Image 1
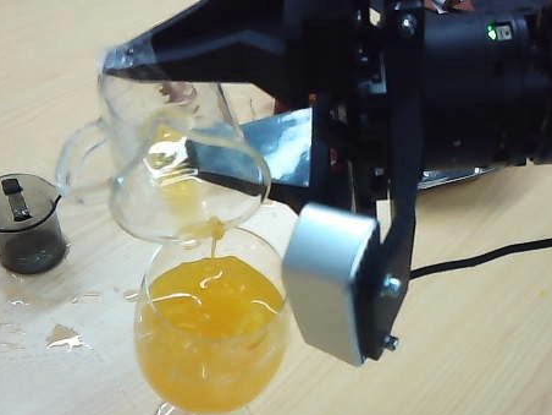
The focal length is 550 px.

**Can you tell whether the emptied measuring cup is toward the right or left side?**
Left

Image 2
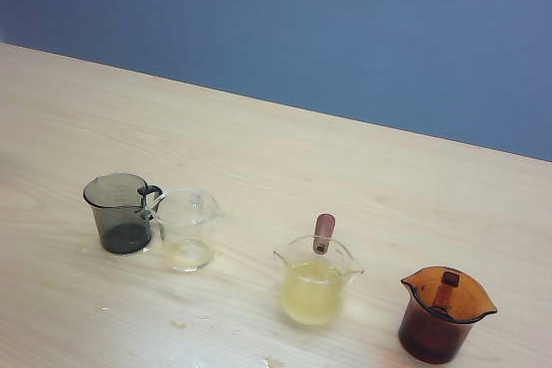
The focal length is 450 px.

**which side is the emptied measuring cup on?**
Right

